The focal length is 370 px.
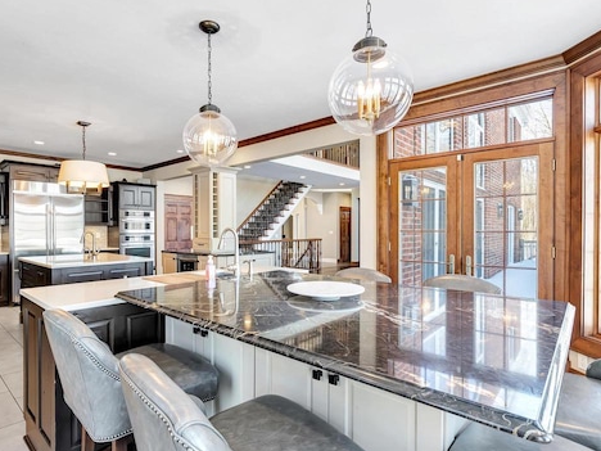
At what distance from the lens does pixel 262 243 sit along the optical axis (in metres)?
8.87

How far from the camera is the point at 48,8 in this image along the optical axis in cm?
232

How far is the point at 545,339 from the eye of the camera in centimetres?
123

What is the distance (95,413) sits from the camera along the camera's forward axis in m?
1.30

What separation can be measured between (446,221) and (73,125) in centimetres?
479

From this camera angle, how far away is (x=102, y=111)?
4311mm

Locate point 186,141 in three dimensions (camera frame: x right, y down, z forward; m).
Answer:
(-0.82, -0.59, 2.64)

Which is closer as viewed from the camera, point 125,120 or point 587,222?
point 587,222

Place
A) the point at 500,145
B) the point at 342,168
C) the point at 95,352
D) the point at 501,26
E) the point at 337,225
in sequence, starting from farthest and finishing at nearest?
the point at 337,225 > the point at 342,168 > the point at 500,145 > the point at 501,26 > the point at 95,352

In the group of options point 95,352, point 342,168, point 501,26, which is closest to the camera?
point 95,352

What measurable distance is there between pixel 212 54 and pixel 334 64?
1030mm

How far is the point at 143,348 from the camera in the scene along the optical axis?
186 centimetres

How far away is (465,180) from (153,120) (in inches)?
147

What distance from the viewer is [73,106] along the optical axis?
13.5ft

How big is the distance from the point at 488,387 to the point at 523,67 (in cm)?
341

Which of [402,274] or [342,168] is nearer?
[402,274]

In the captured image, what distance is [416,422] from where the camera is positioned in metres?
1.18

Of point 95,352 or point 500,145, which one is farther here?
point 500,145

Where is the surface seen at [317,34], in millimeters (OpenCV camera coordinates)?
(118, -1374, 2740)

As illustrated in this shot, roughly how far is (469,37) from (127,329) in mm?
3080

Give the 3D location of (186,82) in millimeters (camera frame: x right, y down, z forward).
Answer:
(-1090, -1354, 3545)

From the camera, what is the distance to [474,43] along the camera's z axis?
296cm

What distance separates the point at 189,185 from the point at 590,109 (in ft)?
25.5
